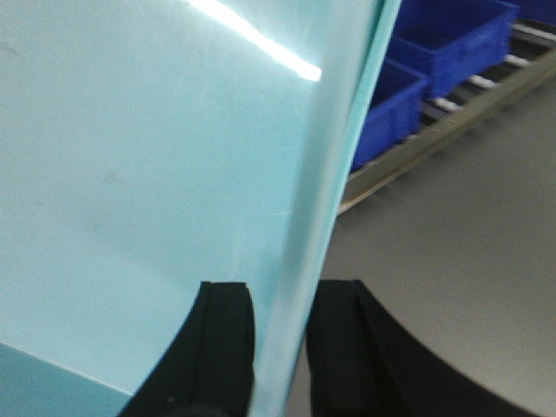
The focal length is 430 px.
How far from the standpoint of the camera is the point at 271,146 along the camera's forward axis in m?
0.212

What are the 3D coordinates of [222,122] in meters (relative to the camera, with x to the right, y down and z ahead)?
(-0.026, -0.034, 0.199)

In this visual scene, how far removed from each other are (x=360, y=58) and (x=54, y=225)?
0.177 m

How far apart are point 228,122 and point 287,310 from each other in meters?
0.117

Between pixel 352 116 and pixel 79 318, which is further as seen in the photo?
pixel 79 318

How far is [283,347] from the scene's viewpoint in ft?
0.350

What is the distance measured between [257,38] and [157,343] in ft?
0.540

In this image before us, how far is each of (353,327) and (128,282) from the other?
160 millimetres

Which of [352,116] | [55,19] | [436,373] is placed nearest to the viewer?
[436,373]

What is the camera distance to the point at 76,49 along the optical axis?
0.672 ft

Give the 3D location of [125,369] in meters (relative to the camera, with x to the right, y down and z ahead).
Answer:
(-0.082, 0.094, 0.233)

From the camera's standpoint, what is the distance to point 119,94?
0.206 metres

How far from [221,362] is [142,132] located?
0.149 meters

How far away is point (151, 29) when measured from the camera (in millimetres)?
197

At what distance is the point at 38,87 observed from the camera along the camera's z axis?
212 mm

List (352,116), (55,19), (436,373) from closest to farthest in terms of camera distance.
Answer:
1. (436,373)
2. (352,116)
3. (55,19)

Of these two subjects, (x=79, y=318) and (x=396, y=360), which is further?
(x=79, y=318)

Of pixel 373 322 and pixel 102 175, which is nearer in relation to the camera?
pixel 373 322

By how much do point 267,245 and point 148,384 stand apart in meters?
0.152

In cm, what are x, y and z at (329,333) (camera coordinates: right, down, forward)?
(1.1, 2.9, 9.1)

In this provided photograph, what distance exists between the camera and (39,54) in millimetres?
207

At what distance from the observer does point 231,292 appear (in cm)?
10.2

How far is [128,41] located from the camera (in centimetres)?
19.8
